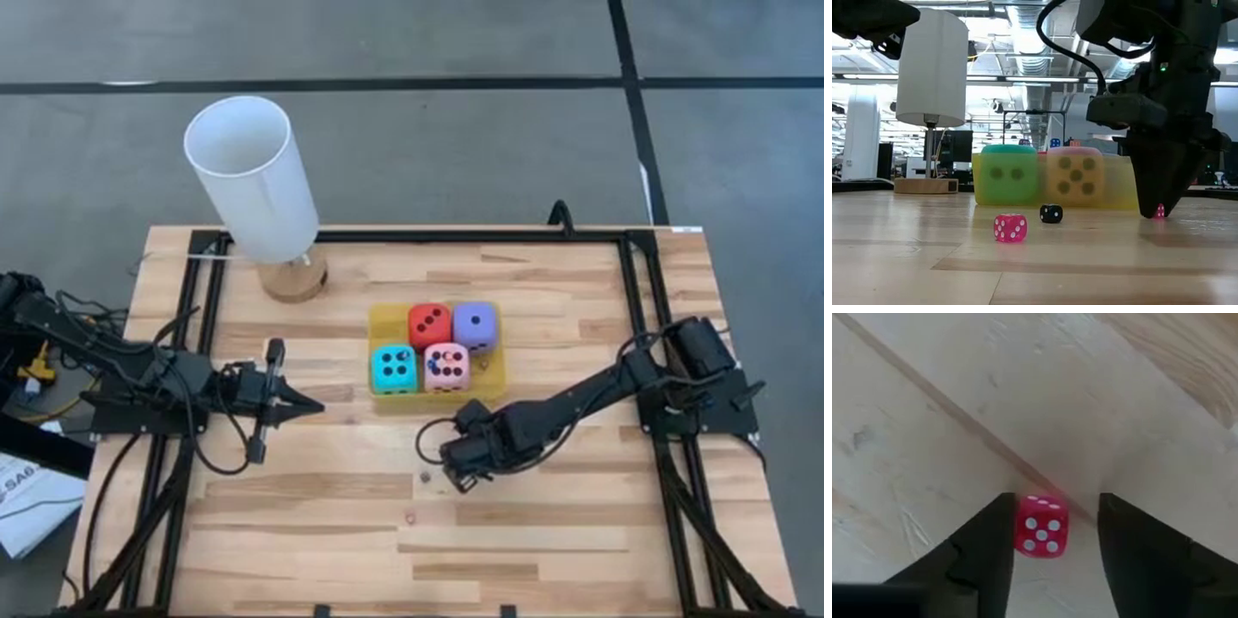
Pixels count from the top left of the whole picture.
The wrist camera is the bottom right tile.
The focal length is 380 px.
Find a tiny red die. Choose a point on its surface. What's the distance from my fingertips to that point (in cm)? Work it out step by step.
Where the fingertips would meet: pixel (1060, 509), depth ≈ 10.9 cm
Tiny red die: pixel (1042, 527), depth ≈ 10.7 cm
Ahead = object depth - fingertip depth = 10.7 - 10.9 = -0.2 cm
Right of the fingertips ≈ -0.5 cm
Down from the fingertips ≈ 0.5 cm
Total distance = √(ahead² + right² + down²) = √((-0.2)² + (-0.5)² + 0.5²) = 0.7 cm
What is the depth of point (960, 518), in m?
0.11
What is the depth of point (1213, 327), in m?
0.10
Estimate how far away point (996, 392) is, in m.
0.11
